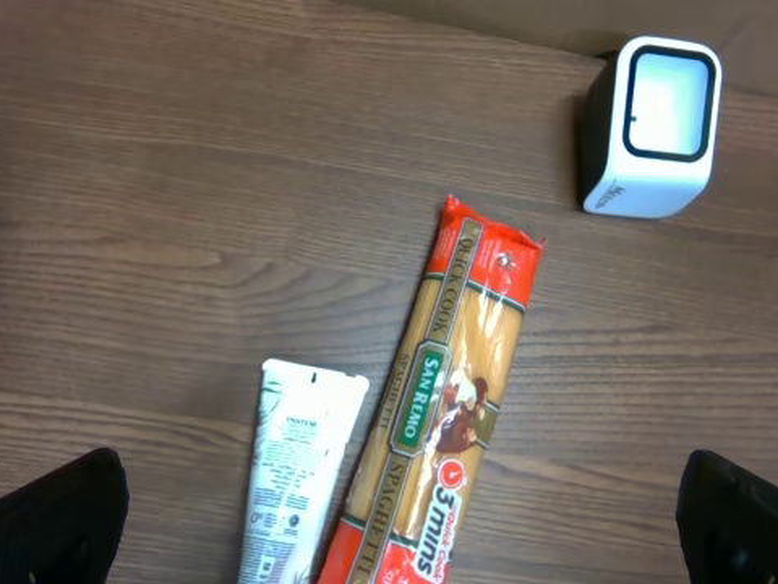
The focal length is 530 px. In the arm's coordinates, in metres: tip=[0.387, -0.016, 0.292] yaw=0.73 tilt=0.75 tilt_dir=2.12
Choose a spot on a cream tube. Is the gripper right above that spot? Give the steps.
Cream tube: pixel (312, 398)
Where the gripper would land: (327, 452)
Gap right in the image ≈ -0.012 m
Gap up in the image ≈ 0.036 m
Image right, in the arm's axes = (cos(yaw), sin(yaw)) = (cos(0.73), sin(0.73)) = (0.745, 0.667)
Image up, in the arm's axes = (-sin(yaw), cos(yaw)) = (-0.667, 0.745)
Move = gap right × image right + gap up × image up = -0.012 × (0.745, 0.667) + 0.036 × (-0.667, 0.745) = (-0.033, 0.019) m
Goal = tip + move = (0.387, -0.016) + (-0.033, 0.019) = (0.354, 0.003) m
Distance to move = √((-0.033)² + 0.019²) = 0.038 m
Lined up (within 0.02 m)? 0.038 ≥ 0.02, so no
